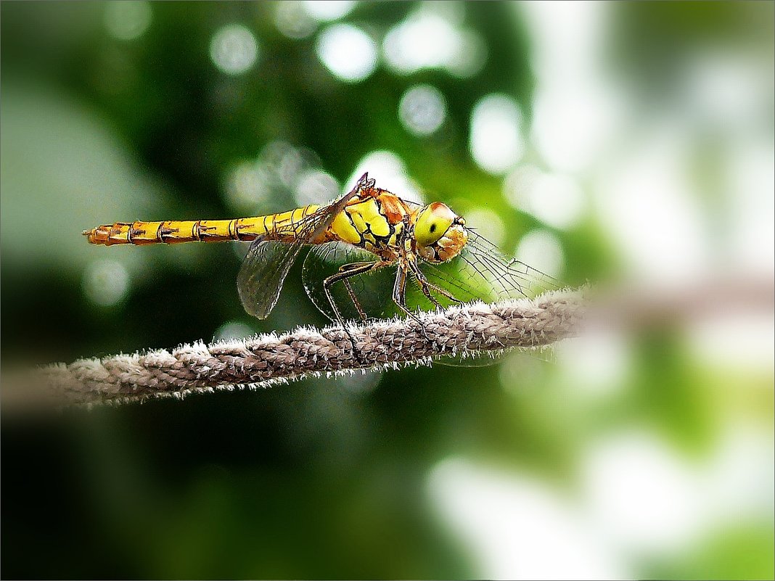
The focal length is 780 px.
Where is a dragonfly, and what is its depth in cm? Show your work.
Location: (354, 254)
Edges: (87, 231), (551, 281)
Apparent size = sqrt((551 - 87)^2 + (281 - 231)^2) = 467 px
Real size: about 4.8 cm
Distance from the camera = focal length * real size / apparent size = 780 * 4.8 / 467 = 8.0 cm
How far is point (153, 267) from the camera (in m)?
0.090
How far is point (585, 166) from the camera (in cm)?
8.8
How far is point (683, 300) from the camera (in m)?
0.081
